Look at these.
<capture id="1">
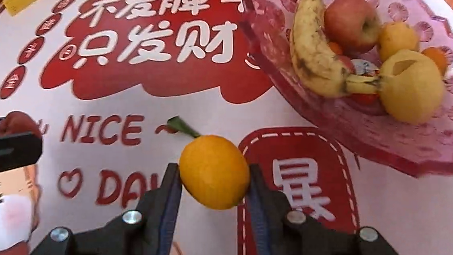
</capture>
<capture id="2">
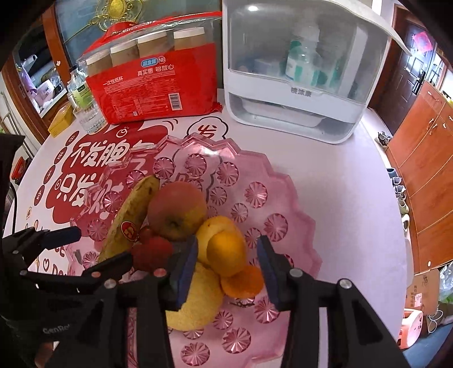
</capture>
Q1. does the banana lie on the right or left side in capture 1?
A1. right

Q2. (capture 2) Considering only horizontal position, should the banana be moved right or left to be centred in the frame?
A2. right

